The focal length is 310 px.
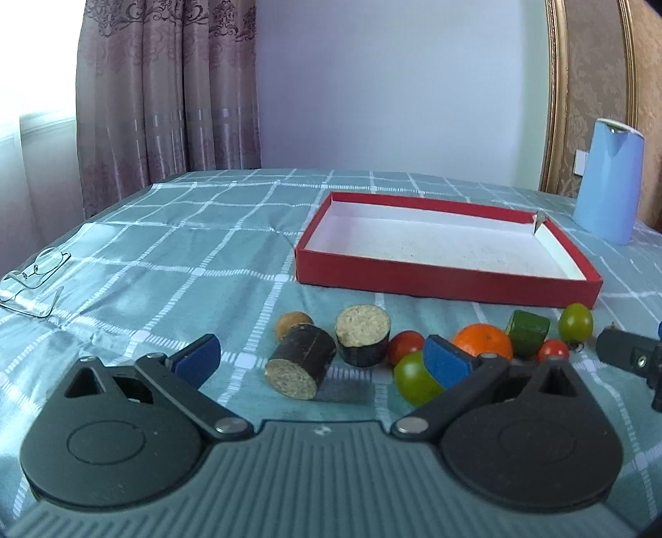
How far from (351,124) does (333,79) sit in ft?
0.680

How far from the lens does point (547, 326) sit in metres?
0.177

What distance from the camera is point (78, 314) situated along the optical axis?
0.718 ft

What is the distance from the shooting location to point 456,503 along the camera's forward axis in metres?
0.037

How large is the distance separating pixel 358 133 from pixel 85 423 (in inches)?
50.20

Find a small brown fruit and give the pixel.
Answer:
[292,322]

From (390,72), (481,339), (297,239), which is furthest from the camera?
(390,72)

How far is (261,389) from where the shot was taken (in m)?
0.173

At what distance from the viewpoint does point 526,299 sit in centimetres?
23.7

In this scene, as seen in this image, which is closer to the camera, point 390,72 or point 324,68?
point 390,72

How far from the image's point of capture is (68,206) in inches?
25.03

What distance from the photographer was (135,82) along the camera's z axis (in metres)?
0.693

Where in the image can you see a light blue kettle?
[608,182]

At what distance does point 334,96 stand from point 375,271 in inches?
44.08

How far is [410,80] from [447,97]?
0.154m

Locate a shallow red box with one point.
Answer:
(435, 286)

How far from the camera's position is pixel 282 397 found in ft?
0.551

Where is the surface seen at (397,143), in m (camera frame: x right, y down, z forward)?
(0.295, -0.470, 1.138)

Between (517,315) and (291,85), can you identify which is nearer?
(517,315)

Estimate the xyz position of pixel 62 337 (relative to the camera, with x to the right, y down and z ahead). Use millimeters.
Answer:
(-224, 65, 188)
